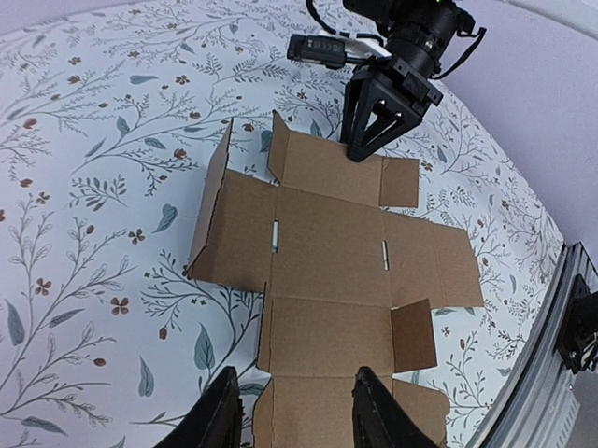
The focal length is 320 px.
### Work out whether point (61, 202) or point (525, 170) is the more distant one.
Point (525, 170)

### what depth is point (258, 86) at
13.8 inches

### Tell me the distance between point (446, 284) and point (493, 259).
4.2 inches

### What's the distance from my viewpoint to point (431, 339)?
8.5 inches

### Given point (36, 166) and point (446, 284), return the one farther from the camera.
Point (446, 284)

